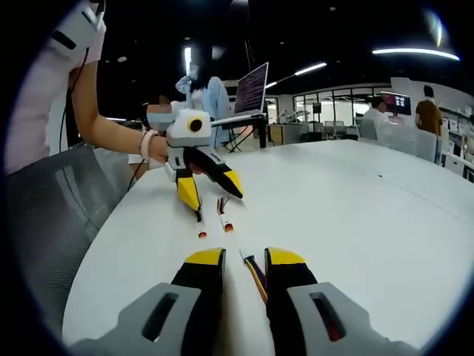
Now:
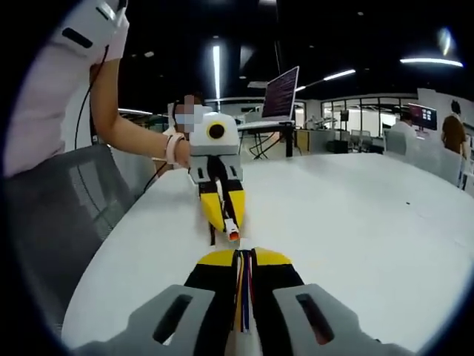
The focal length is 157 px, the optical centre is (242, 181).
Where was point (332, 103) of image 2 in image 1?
[304, 97]
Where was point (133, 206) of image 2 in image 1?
[118, 205]
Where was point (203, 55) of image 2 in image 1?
[175, 58]
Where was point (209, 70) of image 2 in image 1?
[180, 71]
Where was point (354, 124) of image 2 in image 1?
[327, 115]
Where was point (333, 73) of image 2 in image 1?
[304, 67]
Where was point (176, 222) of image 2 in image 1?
[161, 213]
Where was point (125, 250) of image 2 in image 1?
[115, 244]
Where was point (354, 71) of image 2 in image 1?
[325, 64]
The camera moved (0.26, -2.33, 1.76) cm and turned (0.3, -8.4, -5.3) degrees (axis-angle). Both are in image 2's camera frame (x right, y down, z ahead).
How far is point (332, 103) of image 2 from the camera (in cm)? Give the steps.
Same point in image 1: (304, 97)
Lens distortion: too large to triangulate
Depth ≈ 503.8 cm
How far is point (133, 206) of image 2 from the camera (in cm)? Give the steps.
Same point in image 1: (118, 205)
Lens distortion: too large to triangulate
Depth ≈ 29.1 cm
